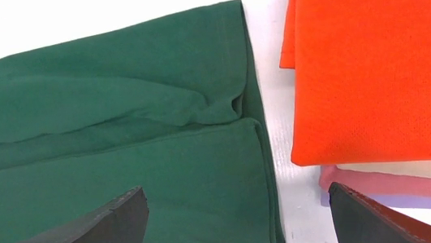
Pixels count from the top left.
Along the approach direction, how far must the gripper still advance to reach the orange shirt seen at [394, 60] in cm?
6.6
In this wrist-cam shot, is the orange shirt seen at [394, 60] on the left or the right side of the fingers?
right
